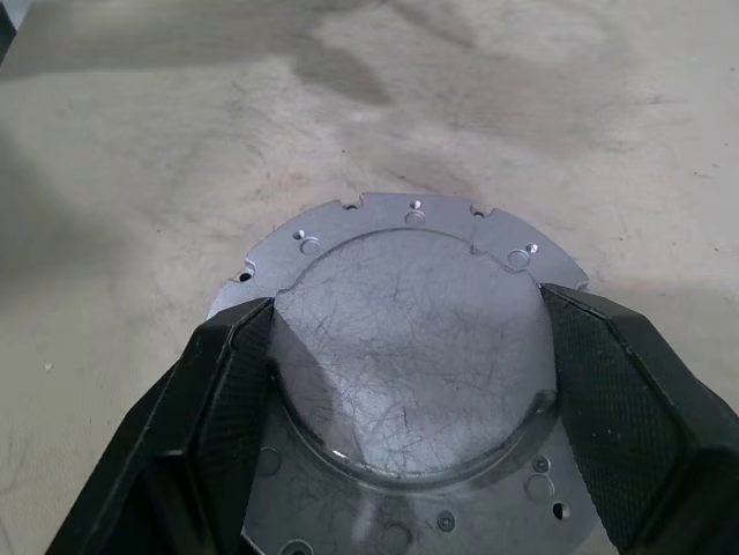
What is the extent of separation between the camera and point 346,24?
22.3cm

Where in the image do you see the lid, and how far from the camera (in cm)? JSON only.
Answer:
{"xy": [405, 337], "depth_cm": 9.5}

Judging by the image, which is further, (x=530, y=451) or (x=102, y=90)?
(x=102, y=90)

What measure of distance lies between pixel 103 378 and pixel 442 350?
0.09 metres

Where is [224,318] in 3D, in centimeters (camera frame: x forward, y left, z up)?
(8.4, 2.6, -0.8)

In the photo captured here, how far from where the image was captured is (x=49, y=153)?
175mm

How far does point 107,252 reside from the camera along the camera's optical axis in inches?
5.73

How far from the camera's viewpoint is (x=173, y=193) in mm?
160

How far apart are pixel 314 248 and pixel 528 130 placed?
0.375 ft

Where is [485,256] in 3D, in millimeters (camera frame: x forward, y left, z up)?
(104, -28, 5)

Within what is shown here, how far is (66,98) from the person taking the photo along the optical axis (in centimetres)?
19.5

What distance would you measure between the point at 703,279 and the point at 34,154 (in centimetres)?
23.8

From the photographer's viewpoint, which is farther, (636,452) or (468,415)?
(468,415)

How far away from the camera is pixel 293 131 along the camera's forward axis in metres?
0.18

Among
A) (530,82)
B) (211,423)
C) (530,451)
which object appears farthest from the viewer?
(530,82)

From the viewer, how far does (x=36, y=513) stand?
10.1 centimetres

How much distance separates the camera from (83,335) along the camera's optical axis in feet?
0.42

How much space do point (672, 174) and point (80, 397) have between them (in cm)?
20.0
